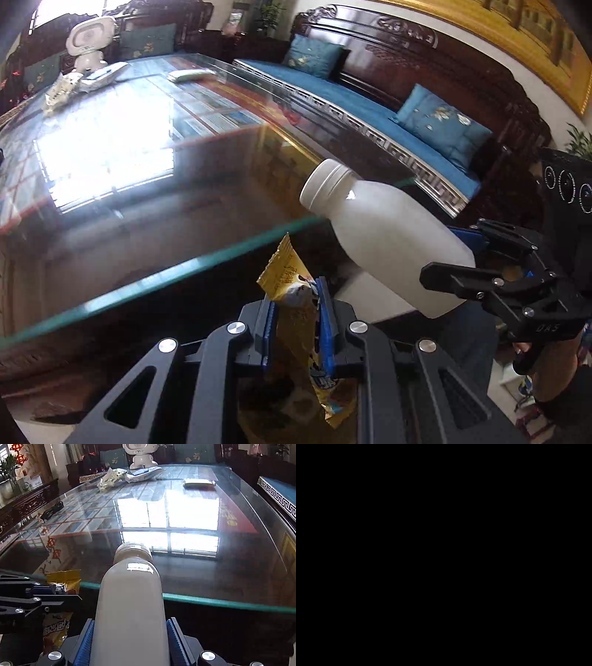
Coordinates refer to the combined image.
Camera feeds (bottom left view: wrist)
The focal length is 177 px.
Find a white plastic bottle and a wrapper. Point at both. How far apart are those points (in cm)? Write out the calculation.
White plastic bottle: pixel (130, 615), depth ≈ 10.6 cm
Wrapper: pixel (63, 581), depth ≈ 20.2 cm
Gap in the image plane ≈ 8.2 cm
Depth gap = 20.2 − 10.6 = 9.6 cm
Distance = √(gap in the image plane² + depth gap²) = √(8.2² + 9.6²) = 12.6 cm
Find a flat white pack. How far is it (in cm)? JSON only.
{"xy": [198, 483], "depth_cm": 55.2}
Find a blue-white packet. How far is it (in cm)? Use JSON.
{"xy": [145, 473], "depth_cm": 72.8}
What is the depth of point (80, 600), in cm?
18.4
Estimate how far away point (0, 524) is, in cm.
132.5
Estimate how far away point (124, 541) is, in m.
0.34
